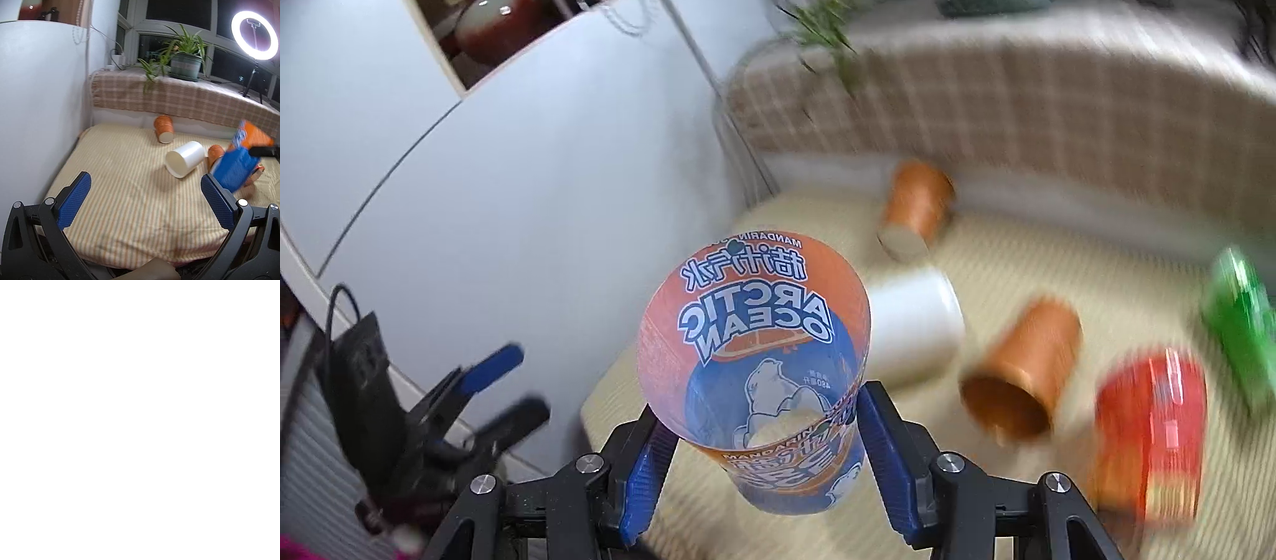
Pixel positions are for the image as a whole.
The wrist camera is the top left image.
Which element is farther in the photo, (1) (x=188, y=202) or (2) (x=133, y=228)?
(1) (x=188, y=202)

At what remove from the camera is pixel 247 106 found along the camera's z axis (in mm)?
404

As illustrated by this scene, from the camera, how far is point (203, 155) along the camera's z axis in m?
0.33

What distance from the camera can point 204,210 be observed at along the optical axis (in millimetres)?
245

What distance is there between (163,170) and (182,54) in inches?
17.72

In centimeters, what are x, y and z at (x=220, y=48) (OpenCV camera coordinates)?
(73.4, -83.2, 82.9)

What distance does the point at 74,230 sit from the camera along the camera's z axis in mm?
189

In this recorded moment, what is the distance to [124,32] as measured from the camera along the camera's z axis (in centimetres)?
84.1

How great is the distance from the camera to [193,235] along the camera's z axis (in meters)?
0.20

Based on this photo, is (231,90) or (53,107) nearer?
(53,107)

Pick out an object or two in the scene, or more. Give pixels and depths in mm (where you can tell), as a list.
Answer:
- white cup (185,158): 290 mm
- white cabinet (25,107)
- ring light (255,34)
- potted plant (185,64): 460 mm
- striped cloth (122,204): 257 mm
- checked sill (187,101): 452 mm

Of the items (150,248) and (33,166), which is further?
(33,166)

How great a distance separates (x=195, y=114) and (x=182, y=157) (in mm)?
257

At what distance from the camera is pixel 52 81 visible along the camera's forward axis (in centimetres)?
28.7

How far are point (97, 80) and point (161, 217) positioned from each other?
0.49 m

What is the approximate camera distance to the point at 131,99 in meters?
0.48

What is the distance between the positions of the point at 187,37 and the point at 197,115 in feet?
1.12

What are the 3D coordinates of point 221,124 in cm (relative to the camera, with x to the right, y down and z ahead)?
(33.9, -6.1, 47.6)
